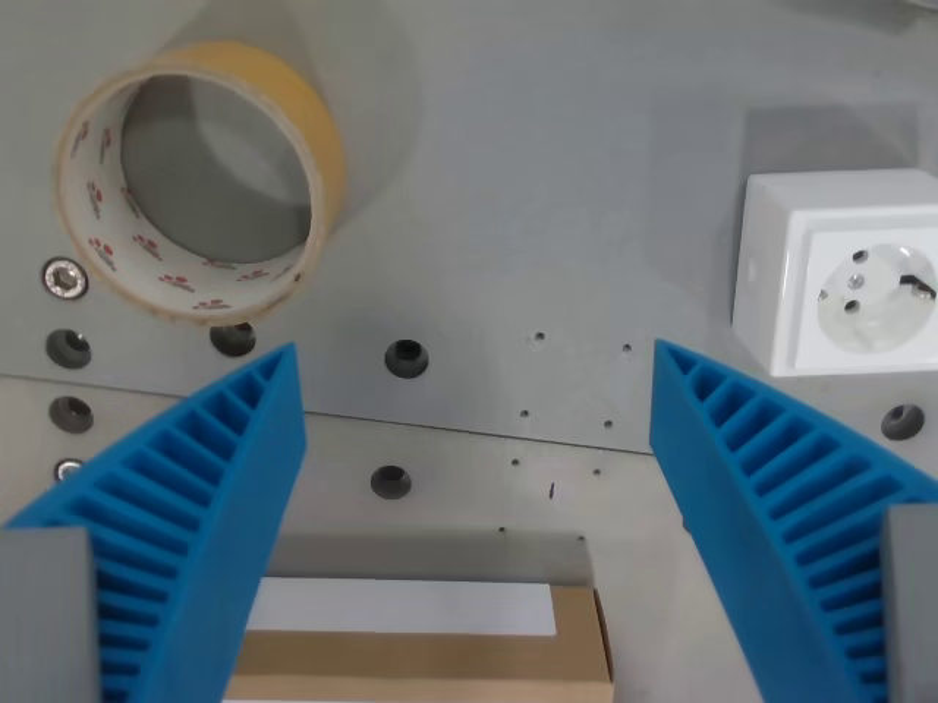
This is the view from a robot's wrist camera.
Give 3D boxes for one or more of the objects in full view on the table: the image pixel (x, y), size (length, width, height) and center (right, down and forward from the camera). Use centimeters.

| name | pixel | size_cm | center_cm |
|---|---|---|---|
| yellow tape roll | [112, 236] | [8.6, 8.2, 5.1] | [-8.6, -5.9, 30.5] |

